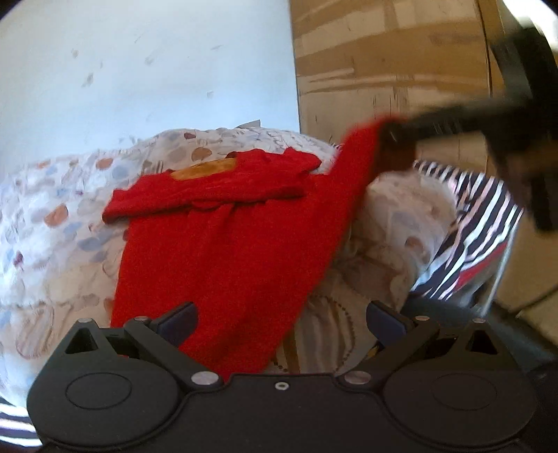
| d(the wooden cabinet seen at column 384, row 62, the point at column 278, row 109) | 89 cm |
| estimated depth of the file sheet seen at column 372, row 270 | file sheet not visible |
